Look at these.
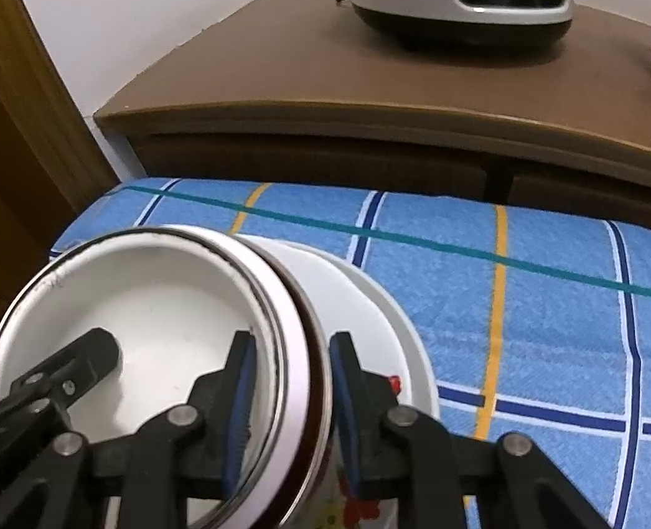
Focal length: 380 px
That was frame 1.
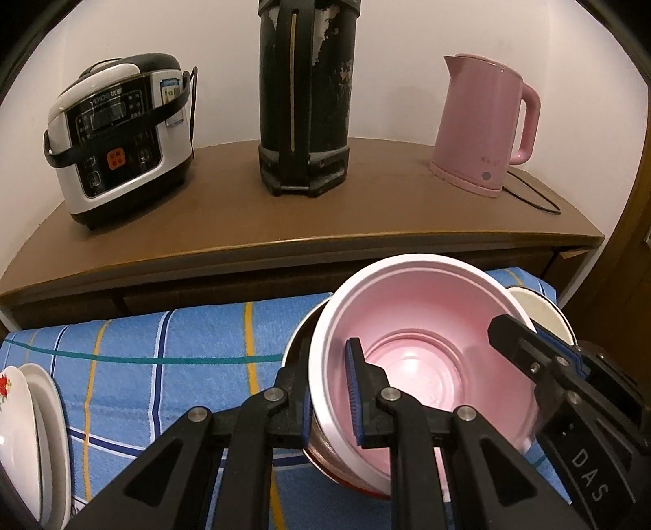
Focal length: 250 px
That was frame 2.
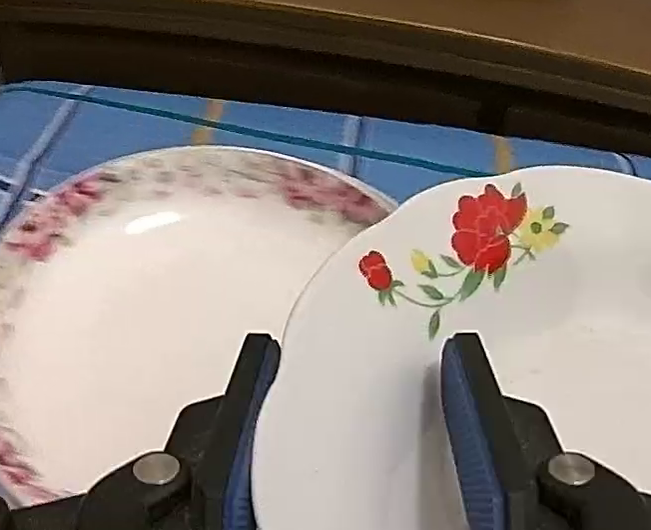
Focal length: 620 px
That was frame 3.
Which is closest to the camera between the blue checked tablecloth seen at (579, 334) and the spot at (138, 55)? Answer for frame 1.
The blue checked tablecloth seen at (579, 334).
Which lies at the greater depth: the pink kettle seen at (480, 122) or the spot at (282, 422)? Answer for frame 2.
The pink kettle seen at (480, 122).
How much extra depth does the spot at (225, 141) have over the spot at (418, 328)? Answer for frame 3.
17.4 cm.
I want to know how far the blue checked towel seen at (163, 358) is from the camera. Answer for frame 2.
16.2 cm.
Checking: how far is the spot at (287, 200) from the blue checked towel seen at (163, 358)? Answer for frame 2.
19.9 cm.
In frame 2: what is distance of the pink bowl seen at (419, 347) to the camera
14.4 cm.
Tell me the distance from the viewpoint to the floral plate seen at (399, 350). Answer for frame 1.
13.4 cm.
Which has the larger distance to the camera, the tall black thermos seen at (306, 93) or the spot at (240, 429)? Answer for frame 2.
The tall black thermos seen at (306, 93).
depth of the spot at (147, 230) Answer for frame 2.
21.3 cm.
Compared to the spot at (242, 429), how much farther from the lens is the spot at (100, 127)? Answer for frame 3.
21.4 cm.
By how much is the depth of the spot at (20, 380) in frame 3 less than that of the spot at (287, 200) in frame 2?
6.1 cm.
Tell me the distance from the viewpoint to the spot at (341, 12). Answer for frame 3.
32.9 cm.
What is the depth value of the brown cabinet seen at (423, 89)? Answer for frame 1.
23.1 cm.
